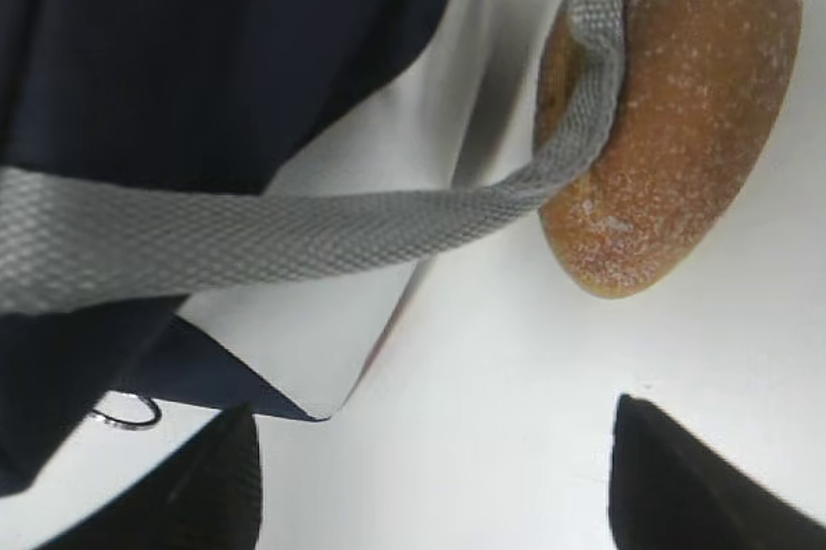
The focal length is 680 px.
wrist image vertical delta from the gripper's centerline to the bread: 0.058m up
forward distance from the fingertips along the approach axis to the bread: 0.083m
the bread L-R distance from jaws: 0.072m to the right
